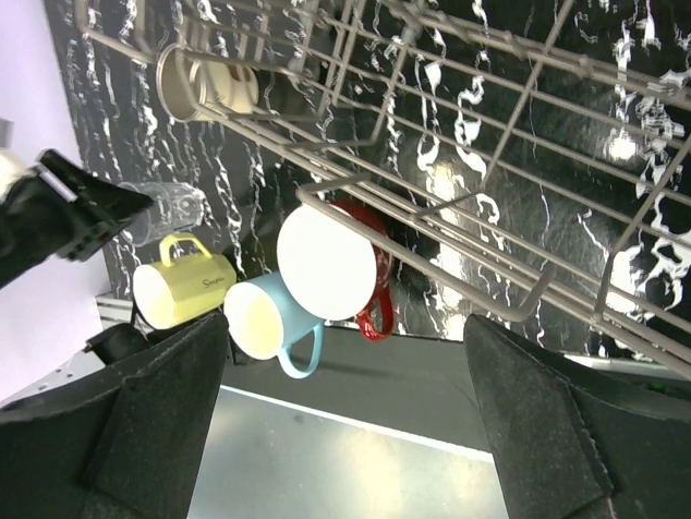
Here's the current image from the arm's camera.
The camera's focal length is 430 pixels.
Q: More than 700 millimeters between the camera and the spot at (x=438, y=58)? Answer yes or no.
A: No.
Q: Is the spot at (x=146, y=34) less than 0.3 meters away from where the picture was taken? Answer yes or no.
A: No.
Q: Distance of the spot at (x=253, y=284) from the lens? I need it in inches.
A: 17 inches.
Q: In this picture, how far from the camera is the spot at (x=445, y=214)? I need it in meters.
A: 0.40 meters.
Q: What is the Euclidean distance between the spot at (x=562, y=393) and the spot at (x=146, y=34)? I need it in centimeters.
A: 69 centimeters.
